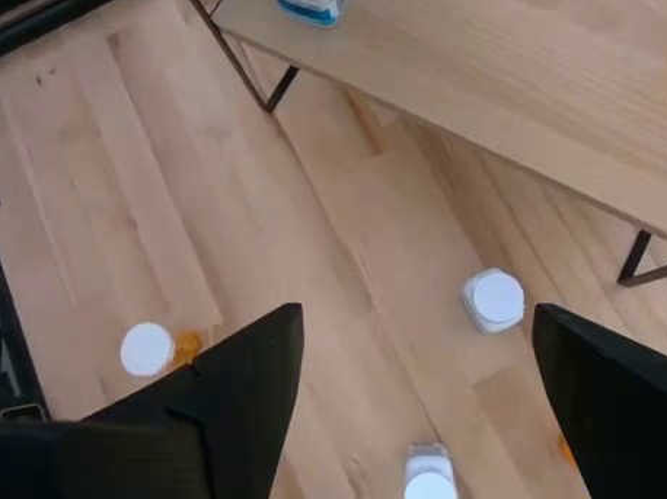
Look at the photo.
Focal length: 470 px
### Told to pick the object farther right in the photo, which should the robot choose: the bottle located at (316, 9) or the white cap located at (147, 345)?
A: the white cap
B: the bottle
B

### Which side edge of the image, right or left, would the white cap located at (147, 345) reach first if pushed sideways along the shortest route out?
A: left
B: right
A

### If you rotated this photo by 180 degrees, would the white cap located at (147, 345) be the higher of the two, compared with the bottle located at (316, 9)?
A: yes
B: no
A

